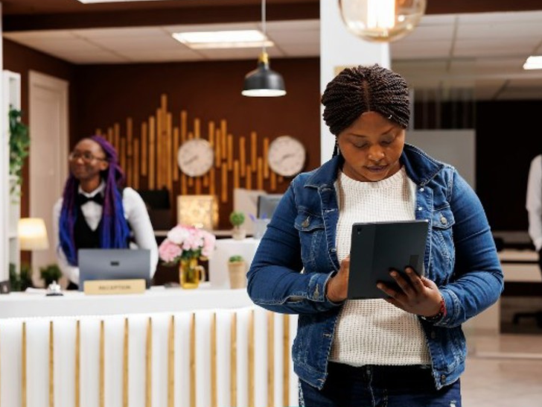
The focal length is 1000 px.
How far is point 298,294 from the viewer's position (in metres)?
2.22

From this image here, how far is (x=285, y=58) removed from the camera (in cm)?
1057

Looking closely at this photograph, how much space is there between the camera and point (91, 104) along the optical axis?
1108cm

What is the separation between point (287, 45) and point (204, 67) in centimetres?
144

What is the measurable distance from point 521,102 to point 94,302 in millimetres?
11322

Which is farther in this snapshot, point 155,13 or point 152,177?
point 152,177

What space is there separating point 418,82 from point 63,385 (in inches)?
234

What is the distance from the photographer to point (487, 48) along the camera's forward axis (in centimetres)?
931

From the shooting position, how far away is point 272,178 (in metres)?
10.7

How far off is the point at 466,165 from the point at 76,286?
513 cm

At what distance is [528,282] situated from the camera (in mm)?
14757

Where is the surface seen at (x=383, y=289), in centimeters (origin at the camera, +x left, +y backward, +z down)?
(-24, -211, 18)

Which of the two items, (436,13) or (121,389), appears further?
(436,13)

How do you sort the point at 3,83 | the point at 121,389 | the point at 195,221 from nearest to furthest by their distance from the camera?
the point at 121,389 < the point at 3,83 < the point at 195,221

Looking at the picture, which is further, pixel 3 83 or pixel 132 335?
pixel 3 83

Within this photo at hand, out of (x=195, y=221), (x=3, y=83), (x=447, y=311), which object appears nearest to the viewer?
(x=447, y=311)

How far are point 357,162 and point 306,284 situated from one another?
292 millimetres

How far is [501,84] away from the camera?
40.3ft

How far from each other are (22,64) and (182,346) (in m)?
5.64

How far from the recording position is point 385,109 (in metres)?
2.17

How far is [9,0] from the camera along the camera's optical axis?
687 cm

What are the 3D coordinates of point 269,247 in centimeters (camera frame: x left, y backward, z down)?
(0, -240, 11)

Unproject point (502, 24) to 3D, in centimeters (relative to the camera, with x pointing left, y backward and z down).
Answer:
(-181, -793, -140)
